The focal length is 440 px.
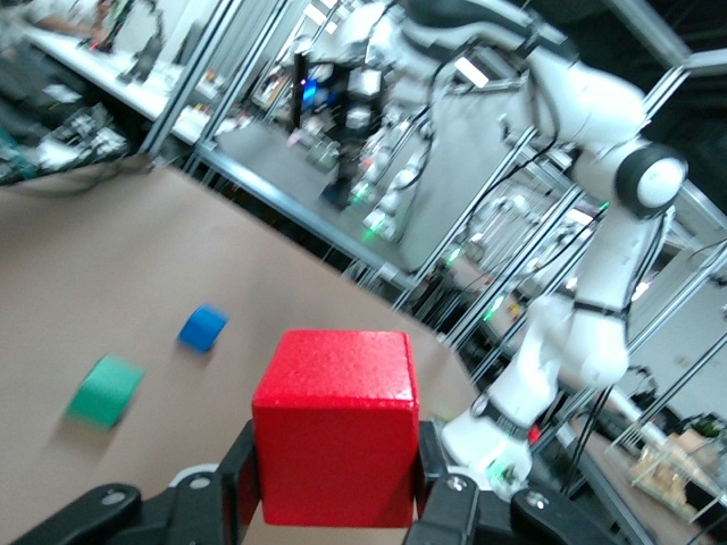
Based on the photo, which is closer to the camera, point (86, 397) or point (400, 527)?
point (400, 527)

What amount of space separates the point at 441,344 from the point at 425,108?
3.788ft

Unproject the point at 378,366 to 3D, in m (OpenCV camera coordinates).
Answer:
(0.004, 0.030, 0.150)

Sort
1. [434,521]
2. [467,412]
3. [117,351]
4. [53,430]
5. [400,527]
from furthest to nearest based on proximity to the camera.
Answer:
1. [467,412]
2. [117,351]
3. [53,430]
4. [400,527]
5. [434,521]

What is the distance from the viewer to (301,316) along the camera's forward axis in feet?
3.480

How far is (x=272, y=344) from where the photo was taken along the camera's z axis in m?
0.869

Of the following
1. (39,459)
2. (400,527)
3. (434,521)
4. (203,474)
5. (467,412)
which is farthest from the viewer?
(467,412)

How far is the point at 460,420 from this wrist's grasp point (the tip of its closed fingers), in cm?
84.9

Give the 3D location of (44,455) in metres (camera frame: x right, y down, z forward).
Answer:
(-0.314, 0.174, 0.425)

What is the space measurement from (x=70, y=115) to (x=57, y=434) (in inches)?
38.26

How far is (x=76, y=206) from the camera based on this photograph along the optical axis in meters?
0.841

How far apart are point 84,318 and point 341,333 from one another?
1.909 feet

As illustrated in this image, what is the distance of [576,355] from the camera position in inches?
30.84

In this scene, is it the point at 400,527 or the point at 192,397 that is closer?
the point at 400,527

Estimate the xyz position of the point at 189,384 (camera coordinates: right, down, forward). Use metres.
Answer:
(-0.256, 0.154, 0.630)

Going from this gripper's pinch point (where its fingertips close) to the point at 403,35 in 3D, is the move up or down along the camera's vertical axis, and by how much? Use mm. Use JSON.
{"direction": "up", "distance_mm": 352}

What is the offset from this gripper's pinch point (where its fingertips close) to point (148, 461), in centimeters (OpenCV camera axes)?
(-23.5, 14.4, 32.5)

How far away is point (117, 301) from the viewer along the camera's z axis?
2.240 feet

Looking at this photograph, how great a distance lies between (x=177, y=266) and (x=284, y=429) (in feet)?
2.771

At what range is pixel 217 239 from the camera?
1.138 m

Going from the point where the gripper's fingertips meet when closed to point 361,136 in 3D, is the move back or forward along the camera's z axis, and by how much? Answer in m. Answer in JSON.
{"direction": "forward", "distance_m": 0.365}

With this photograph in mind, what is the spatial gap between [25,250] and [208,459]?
421mm

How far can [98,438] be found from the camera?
47.5 cm

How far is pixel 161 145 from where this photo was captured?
1.257m

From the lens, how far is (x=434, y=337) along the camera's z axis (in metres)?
1.640

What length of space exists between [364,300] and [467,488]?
1360 mm

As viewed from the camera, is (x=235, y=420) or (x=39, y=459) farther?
(x=235, y=420)
